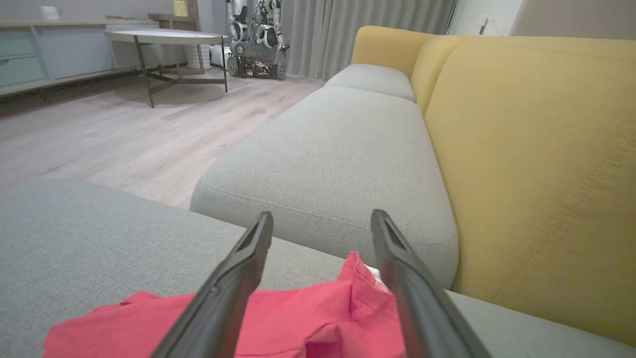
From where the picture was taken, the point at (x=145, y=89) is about 7 feet away.
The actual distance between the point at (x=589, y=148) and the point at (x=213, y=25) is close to 13 feet.
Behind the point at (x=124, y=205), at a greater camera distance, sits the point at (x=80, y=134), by 3 feet.
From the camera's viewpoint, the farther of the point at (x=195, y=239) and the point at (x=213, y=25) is the point at (x=213, y=25).
